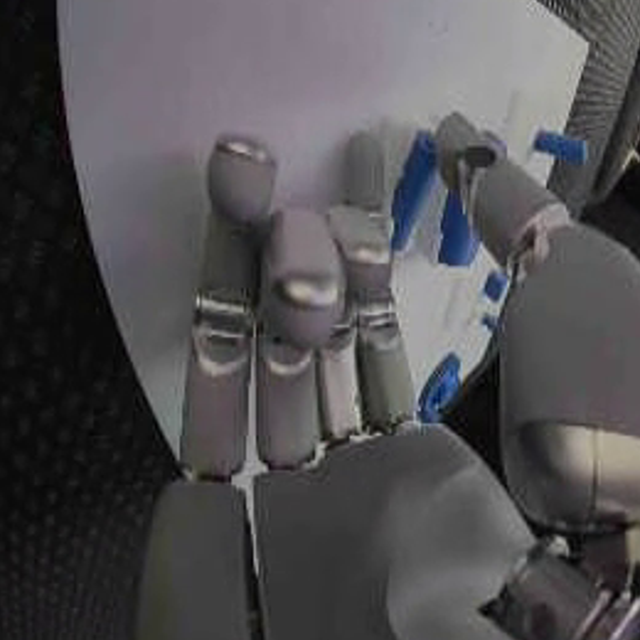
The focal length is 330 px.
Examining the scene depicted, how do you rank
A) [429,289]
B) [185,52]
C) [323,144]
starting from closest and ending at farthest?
[185,52], [323,144], [429,289]

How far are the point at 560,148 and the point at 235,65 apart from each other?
0.220m

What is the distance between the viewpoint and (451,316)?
27.6 centimetres

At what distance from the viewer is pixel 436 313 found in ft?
0.841

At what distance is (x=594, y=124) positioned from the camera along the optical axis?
32.2cm

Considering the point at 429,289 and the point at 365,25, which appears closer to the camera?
the point at 365,25

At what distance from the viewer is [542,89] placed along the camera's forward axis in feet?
0.599

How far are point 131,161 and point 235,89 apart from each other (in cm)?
3.5

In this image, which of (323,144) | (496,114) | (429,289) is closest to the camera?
(323,144)

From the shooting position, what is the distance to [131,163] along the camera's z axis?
0.086 m

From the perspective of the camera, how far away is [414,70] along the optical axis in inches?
4.70

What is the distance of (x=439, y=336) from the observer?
28.5cm

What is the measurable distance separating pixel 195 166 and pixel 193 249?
24 mm

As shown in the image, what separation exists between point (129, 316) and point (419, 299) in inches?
7.04

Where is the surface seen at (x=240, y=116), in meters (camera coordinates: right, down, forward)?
(-0.028, -0.049, 0.096)

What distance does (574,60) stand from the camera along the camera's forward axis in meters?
0.193

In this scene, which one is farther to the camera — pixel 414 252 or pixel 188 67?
pixel 414 252

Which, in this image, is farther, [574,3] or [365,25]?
[574,3]

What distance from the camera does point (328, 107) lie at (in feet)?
0.362

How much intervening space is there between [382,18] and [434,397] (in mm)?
300

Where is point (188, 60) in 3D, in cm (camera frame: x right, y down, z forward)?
(-4.1, -5.4, 7.9)

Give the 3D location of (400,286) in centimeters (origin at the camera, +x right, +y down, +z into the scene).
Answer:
(4.9, -1.6, 19.9)

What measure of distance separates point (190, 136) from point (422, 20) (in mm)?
98
